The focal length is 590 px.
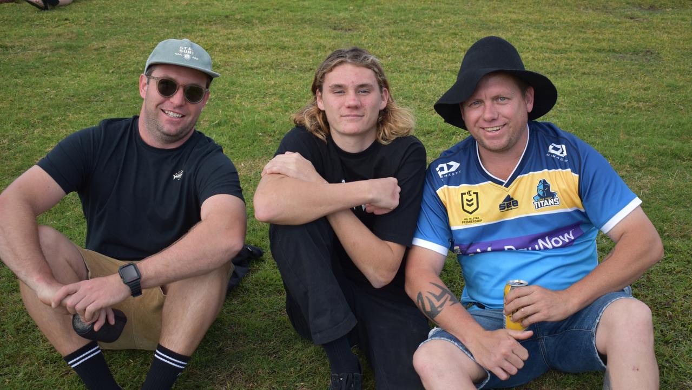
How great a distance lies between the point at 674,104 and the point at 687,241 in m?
4.80

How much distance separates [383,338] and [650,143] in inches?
213

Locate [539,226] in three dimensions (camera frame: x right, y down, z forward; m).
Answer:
(1.14, 0.18, 3.47)

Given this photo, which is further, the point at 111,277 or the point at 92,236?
the point at 92,236

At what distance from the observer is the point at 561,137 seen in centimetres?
353

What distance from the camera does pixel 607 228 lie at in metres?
3.30

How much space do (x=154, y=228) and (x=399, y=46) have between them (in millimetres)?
9488

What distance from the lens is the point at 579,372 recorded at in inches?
145

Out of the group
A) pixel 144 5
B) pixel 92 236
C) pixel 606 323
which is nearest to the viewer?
pixel 606 323

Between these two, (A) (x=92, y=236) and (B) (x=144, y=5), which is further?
(B) (x=144, y=5)

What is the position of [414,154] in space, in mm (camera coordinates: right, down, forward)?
(437, -258, 3773)

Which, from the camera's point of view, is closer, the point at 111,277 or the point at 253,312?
the point at 111,277

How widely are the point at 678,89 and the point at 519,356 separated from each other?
8.60 meters

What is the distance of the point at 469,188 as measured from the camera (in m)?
3.55

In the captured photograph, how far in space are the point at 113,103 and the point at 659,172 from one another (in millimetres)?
7750

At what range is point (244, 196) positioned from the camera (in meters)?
6.28

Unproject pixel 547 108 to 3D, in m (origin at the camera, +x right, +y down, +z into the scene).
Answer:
(1.28, -0.55, 3.74)

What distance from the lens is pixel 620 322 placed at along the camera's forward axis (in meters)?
2.99

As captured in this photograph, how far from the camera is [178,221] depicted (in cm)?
389

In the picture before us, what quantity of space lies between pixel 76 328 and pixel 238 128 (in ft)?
17.0

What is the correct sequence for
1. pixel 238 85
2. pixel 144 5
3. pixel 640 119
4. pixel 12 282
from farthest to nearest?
pixel 144 5, pixel 238 85, pixel 640 119, pixel 12 282

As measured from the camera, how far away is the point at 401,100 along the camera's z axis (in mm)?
9250

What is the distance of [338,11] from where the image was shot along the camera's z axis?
15.2 meters
